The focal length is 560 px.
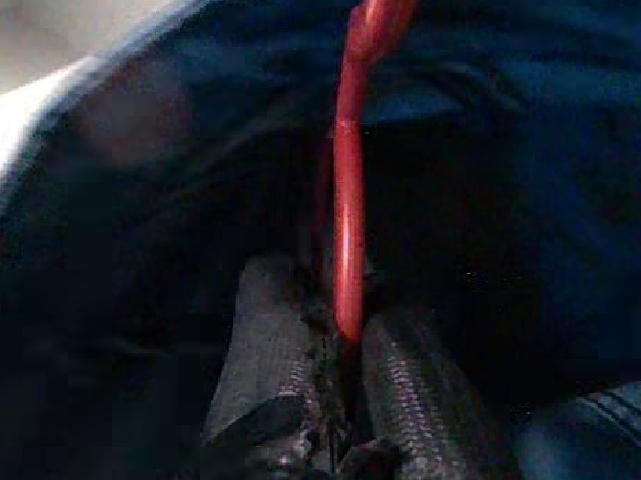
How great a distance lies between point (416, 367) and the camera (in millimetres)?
65

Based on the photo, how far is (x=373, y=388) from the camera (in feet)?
0.21

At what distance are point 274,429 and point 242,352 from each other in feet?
0.04

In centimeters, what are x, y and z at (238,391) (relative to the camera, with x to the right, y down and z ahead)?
(-0.9, 1.7, 6.2)

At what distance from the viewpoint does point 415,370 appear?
2.56 inches

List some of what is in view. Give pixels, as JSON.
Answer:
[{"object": "red hanger", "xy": [347, 195]}]

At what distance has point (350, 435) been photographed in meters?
0.06

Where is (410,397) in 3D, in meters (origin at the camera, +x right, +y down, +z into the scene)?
(0.010, 0.018, 0.062)

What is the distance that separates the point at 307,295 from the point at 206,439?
25 mm

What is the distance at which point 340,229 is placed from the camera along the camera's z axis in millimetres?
74

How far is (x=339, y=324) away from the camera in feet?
0.23

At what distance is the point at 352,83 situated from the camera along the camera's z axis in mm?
72

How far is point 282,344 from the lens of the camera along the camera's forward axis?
67mm
